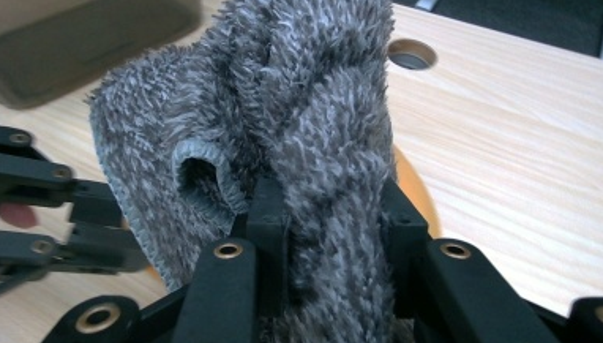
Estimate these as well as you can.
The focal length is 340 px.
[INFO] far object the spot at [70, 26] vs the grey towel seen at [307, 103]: spot at [70, 26]
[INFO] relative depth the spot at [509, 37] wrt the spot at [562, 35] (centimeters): -116.3
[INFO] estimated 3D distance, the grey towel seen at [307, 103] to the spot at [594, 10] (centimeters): 222.9
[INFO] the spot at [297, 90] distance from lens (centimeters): 8.5
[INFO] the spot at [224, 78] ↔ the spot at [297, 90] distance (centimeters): 2.4
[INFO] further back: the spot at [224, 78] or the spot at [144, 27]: spot at [144, 27]
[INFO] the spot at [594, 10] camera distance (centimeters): 166.2
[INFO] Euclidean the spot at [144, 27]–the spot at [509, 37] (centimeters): 36.7
